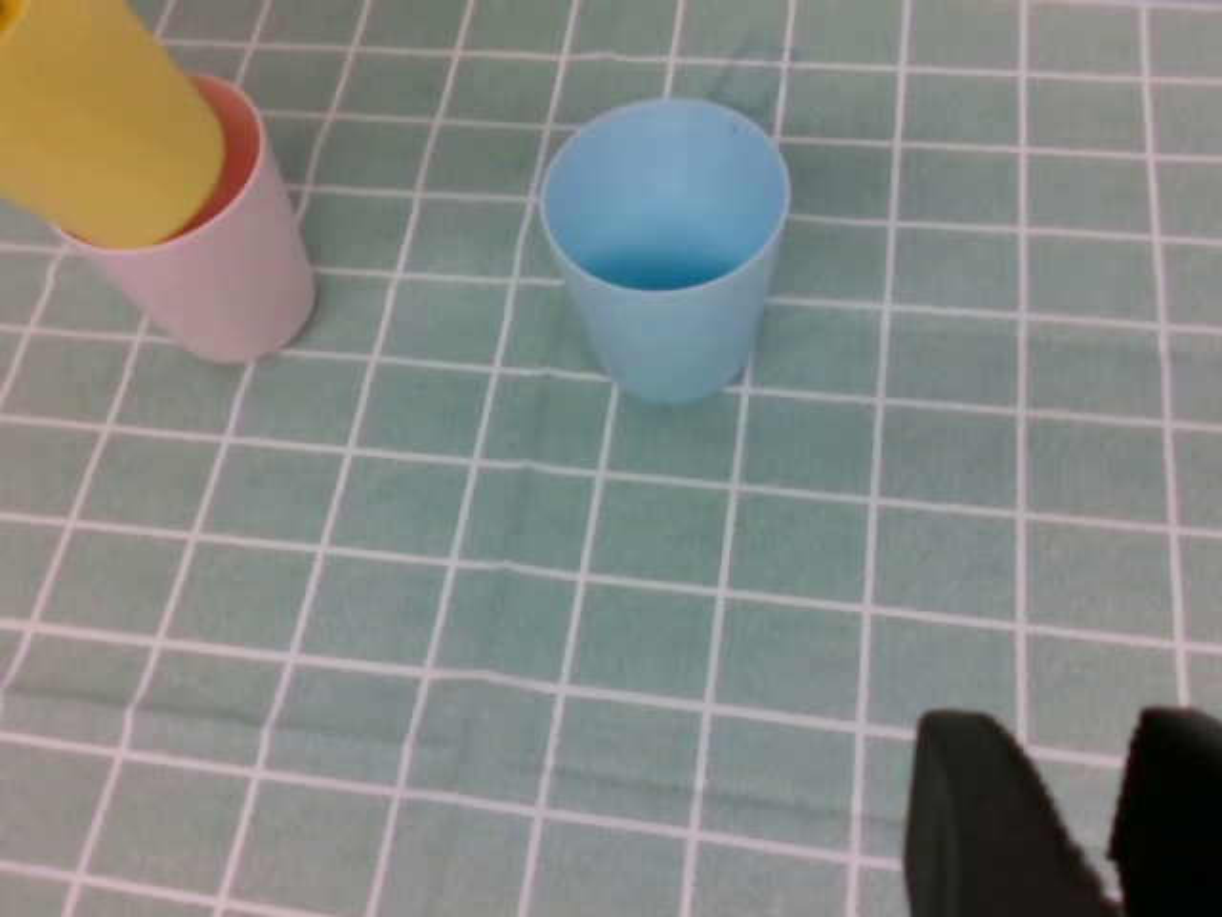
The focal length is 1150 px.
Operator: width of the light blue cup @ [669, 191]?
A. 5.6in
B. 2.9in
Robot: B. 2.9in
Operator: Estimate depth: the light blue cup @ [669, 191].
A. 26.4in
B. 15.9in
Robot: B. 15.9in
